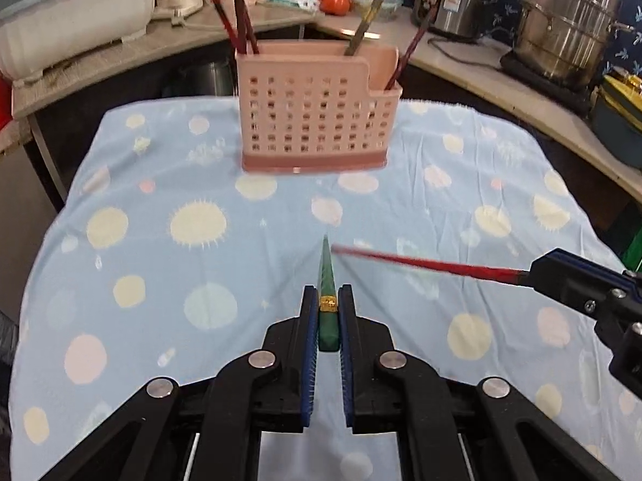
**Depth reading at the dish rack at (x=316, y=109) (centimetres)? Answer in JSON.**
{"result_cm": 35.4}

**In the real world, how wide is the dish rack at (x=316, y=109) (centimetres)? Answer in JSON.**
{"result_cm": 18.0}

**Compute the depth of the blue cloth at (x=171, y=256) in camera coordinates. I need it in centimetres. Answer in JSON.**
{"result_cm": 29.9}

